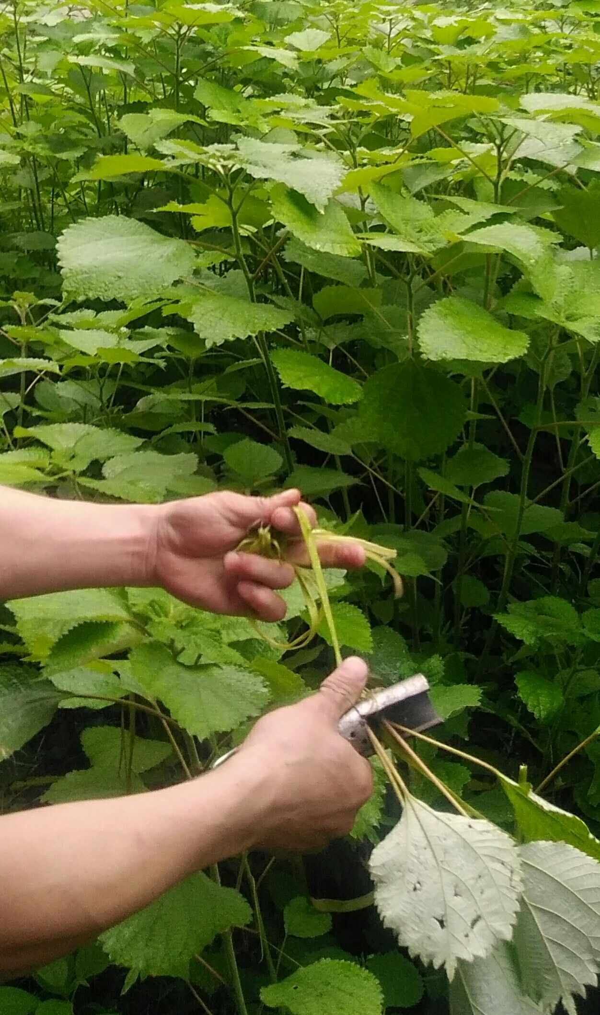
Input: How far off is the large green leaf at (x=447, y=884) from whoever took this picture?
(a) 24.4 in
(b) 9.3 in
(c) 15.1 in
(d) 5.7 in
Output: (a) 24.4 in
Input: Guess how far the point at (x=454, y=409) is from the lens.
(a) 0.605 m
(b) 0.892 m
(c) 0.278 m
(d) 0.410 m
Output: (b) 0.892 m
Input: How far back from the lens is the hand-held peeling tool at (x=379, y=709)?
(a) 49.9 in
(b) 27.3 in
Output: (b) 27.3 in
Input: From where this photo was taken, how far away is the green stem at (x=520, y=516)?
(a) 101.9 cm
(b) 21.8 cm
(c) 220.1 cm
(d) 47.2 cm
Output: (a) 101.9 cm
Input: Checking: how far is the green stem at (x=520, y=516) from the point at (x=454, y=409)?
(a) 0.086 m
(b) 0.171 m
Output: (b) 0.171 m
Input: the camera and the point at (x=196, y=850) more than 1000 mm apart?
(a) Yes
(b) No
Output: (b) No
